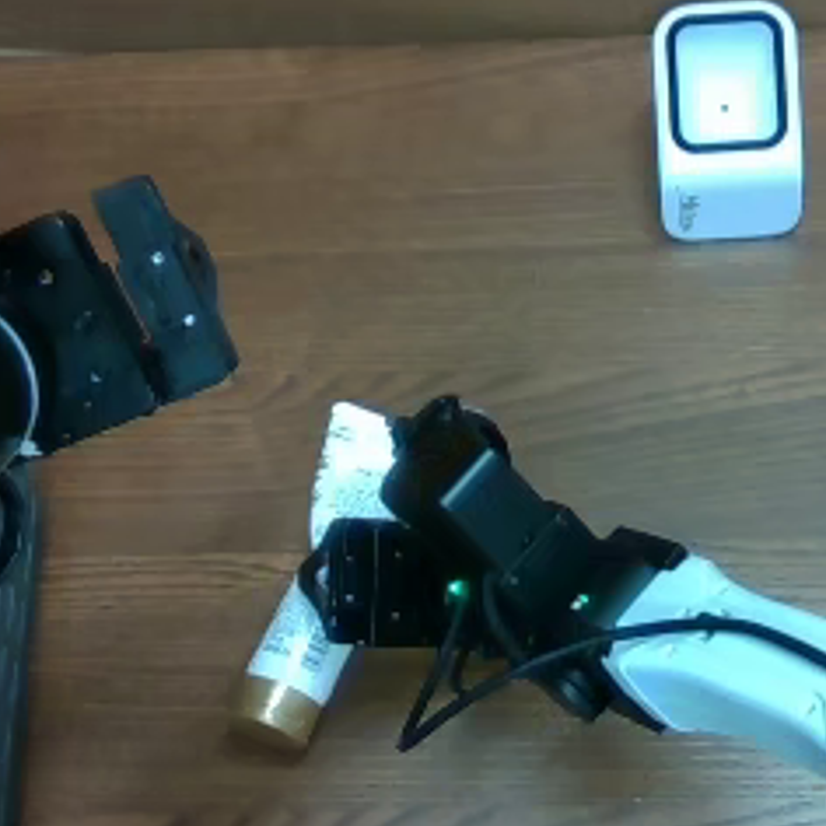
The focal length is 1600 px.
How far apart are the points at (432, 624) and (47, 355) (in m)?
0.371
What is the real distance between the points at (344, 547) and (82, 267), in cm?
35.6
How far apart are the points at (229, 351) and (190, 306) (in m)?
0.018
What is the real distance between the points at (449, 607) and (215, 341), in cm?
31.5
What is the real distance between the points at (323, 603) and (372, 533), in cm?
6.9
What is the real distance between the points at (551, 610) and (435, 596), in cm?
9.8
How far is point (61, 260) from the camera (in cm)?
48.5
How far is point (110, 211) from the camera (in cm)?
50.6
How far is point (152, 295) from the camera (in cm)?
50.9
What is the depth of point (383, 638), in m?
0.826
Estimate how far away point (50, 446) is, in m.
0.504
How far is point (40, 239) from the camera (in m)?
0.483
